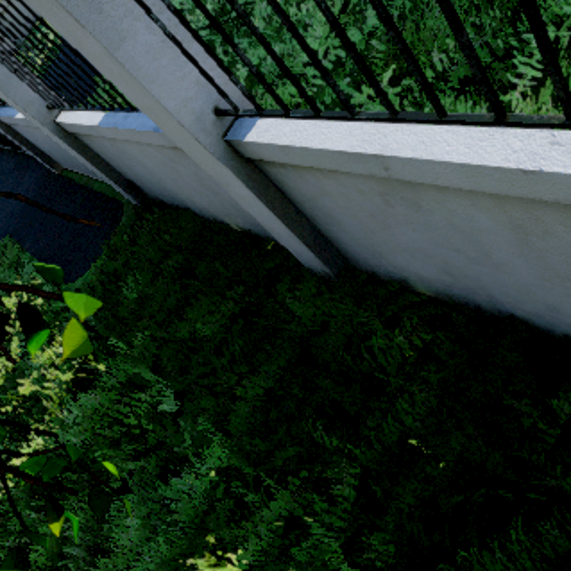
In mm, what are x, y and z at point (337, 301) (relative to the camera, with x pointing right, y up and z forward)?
(359, -136, 3943)

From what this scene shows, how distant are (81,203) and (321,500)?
650 centimetres

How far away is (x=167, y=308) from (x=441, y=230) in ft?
11.4

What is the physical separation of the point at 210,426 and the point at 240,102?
6.46ft

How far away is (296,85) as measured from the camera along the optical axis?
2345 mm

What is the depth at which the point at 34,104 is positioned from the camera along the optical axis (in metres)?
6.11

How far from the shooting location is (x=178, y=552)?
130 inches

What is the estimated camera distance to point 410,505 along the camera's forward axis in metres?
2.57

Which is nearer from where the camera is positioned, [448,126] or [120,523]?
[448,126]

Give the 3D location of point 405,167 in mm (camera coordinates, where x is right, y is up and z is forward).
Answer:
(439, 408, 2171)

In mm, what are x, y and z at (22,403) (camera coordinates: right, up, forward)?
(-2684, -1243, 5848)

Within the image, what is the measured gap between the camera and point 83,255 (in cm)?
738

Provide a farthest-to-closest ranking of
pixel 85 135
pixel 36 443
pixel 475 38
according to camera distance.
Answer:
pixel 85 135, pixel 36 443, pixel 475 38

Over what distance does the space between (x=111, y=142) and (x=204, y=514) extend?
350cm

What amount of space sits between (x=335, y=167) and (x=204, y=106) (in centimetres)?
92

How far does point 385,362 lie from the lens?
10.7 ft

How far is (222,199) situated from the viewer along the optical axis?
4.60 meters

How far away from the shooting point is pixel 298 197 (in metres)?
3.36

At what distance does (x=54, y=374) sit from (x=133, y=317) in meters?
0.98

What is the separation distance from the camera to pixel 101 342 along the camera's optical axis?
212 inches

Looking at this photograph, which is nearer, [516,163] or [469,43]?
[469,43]

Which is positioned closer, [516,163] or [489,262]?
[516,163]

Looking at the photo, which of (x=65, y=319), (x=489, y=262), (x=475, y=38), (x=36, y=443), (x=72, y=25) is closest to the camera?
(x=489, y=262)
